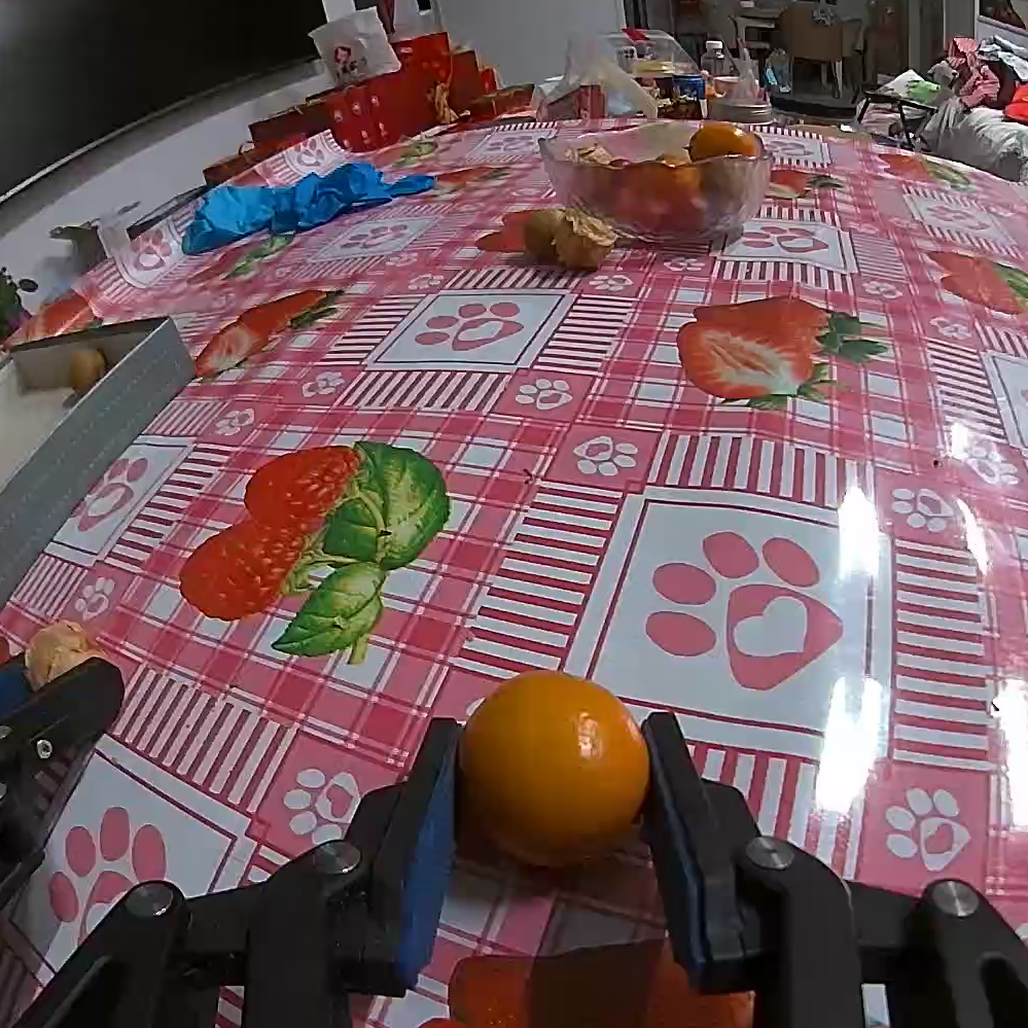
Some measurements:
dist the round orange fruit near <556, 765> to the small orange near <716, 138>	34.1 cm
lens-to-small orange near <716, 138> distance	27.9 cm
the round orange fruit near <556, 765> grasp width	3.3 cm
depth reading for the round orange fruit near <556, 765>	9.7 cm
